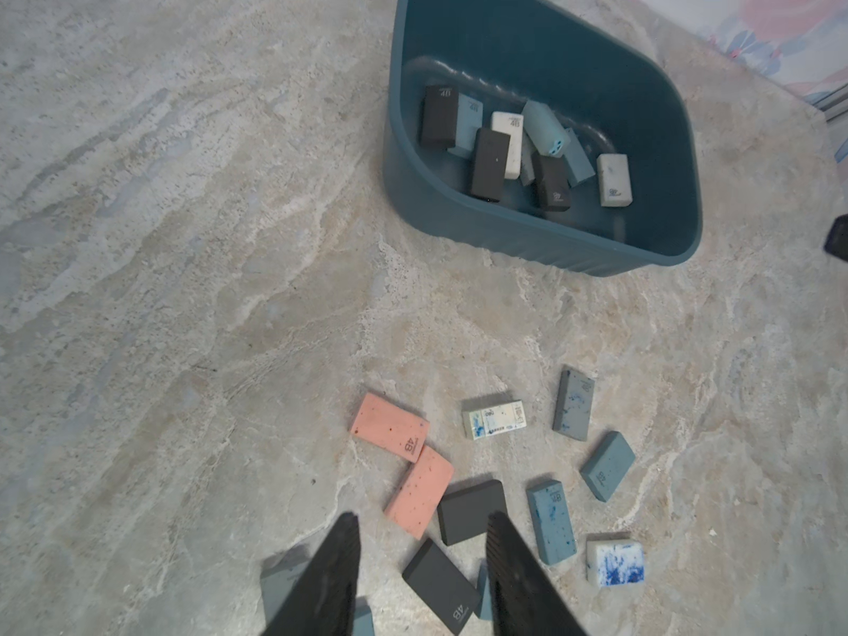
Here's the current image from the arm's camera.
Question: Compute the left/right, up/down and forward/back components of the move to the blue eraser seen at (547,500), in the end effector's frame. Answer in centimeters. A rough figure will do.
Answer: 8 centimeters to the right / 12 centimeters down / 10 centimeters forward

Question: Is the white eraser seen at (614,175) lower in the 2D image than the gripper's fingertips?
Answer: no

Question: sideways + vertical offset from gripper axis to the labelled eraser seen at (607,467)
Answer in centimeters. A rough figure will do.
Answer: 13 centimeters to the right / 12 centimeters down

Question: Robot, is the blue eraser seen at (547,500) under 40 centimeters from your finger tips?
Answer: yes

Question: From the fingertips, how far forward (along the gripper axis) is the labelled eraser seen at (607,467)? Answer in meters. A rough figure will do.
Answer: about 0.13 meters

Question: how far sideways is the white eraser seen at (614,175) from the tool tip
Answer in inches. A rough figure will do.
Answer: 7 inches to the right

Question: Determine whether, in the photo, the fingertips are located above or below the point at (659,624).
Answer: above

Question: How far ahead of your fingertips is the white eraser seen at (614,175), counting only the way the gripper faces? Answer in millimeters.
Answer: about 278 millimeters

